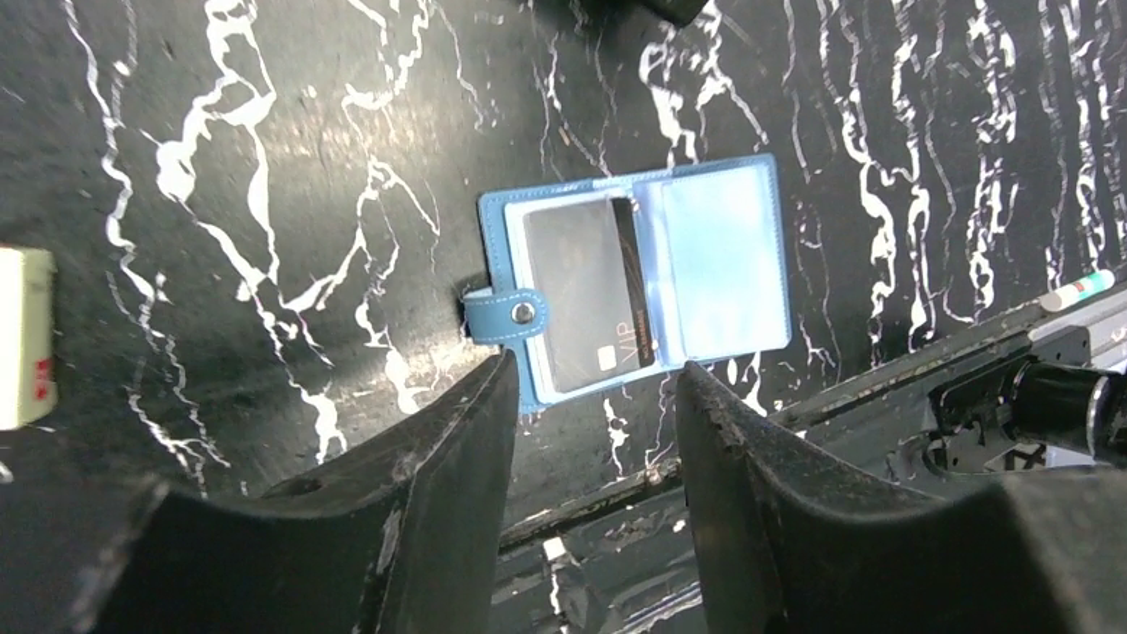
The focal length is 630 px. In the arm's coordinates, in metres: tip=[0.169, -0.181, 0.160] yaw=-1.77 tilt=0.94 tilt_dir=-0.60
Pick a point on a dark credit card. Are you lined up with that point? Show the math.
Dark credit card: pixel (585, 268)
Where the gripper would land if lowered vertically: (441, 322)
Offset right in the picture: about 0.065 m
Offset up in the picture: about 0.023 m
Picture right, in the arm's axes = (cos(yaw), sin(yaw)) = (cos(-1.77), sin(-1.77)) = (-0.198, -0.980)
Picture up, in the arm's axes = (-sin(yaw), cos(yaw)) = (0.980, -0.198)
Move = offset right * picture right + offset up * picture up = 0.065 * (-0.198, -0.980) + 0.023 * (0.980, -0.198) = (0.010, -0.068) m
New position = tip + move = (0.169, -0.181) + (0.010, -0.068) = (0.179, -0.249) m
Length of the move = sqrt(0.010^2 + (-0.068)^2) = 0.069 m
Lined up (within 0.02 m)? 0.069 >= 0.02, so no
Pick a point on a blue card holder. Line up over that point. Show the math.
Blue card holder: pixel (709, 225)
Where the gripper would land if lowered vertically: (441, 322)
Offset right in the picture: about 0.126 m
Offset up in the picture: about 0.045 m
Picture right, in the arm's axes = (cos(yaw), sin(yaw)) = (cos(-1.77), sin(-1.77)) = (-0.198, -0.980)
Picture up, in the arm's axes = (-sin(yaw), cos(yaw)) = (0.980, -0.198)
Move = offset right * picture right + offset up * picture up = 0.126 * (-0.198, -0.980) + 0.045 * (0.980, -0.198) = (0.019, -0.132) m
New position = tip + move = (0.169, -0.181) + (0.019, -0.132) = (0.188, -0.313) m
Length of the move = sqrt(0.019^2 + (-0.132)^2) = 0.133 m
Lined up before moving (within 0.02 m)? 0.133 >= 0.02, so no
